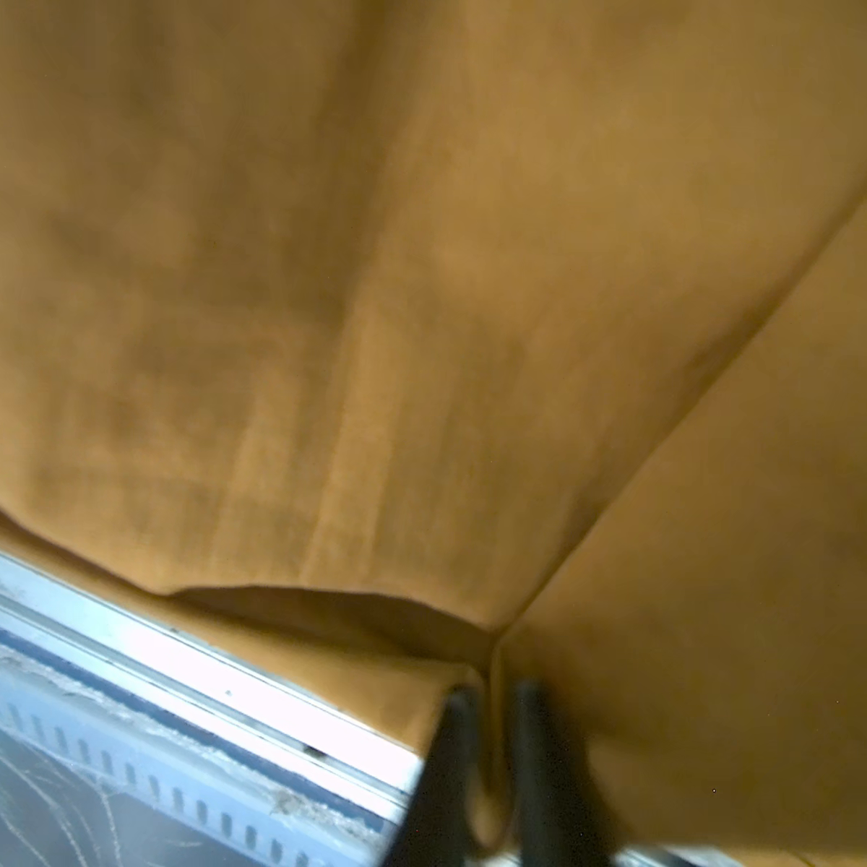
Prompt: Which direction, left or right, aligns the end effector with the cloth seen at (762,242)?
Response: right

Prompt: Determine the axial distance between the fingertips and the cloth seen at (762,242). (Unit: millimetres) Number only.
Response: 12

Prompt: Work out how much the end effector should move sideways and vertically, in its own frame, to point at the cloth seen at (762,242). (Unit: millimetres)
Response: 39 to the right and 79 up

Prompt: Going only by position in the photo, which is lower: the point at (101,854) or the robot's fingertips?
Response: the point at (101,854)

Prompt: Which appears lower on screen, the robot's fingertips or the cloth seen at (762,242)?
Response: the robot's fingertips

